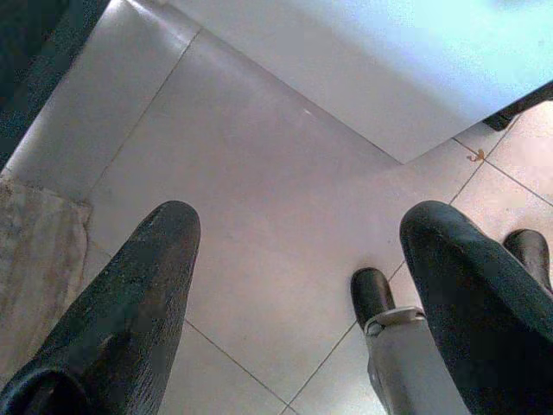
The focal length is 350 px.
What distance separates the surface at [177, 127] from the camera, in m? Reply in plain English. Along the camera's viewing axis, the surface at [177, 127] is 0.691 m out.
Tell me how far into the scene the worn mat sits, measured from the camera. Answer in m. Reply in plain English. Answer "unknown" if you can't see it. Looking through the camera, the worn mat is about 0.682 m away.
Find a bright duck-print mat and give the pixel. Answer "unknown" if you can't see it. unknown
